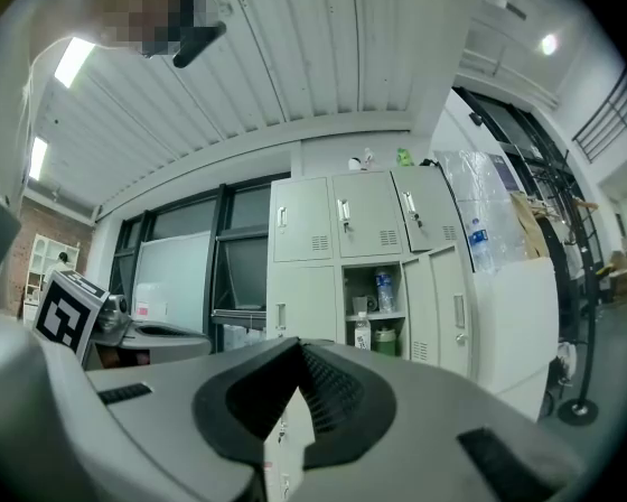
(1) The point at (x=192, y=126) farther than the green container near (x=387, y=338) by? In metres, please.
Solution: 0.63 meters
(2) Which is nearest the camera out of the point at (x=287, y=112) and the white bottle near (x=363, y=334)?
Solution: the white bottle near (x=363, y=334)
(3) For this image, determine the depth of the point at (x=180, y=140). In metres, please.
Solution: 1.38 meters
